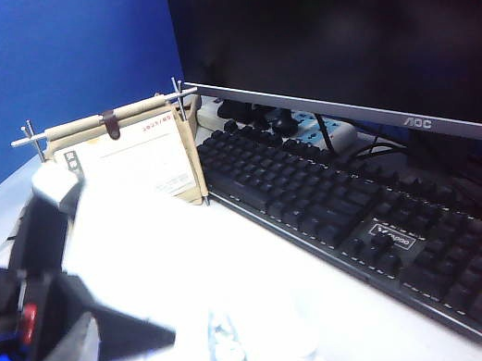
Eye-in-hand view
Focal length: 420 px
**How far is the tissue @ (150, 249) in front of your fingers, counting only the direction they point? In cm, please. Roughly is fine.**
14

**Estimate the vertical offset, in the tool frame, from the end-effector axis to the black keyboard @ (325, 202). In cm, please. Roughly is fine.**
down 22

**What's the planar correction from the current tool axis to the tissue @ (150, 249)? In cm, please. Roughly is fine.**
left 2, down 12

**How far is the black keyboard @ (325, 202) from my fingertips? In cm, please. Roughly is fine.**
42

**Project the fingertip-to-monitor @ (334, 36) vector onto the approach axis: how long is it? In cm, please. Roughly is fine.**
36

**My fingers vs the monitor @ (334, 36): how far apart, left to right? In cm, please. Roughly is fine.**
right 14

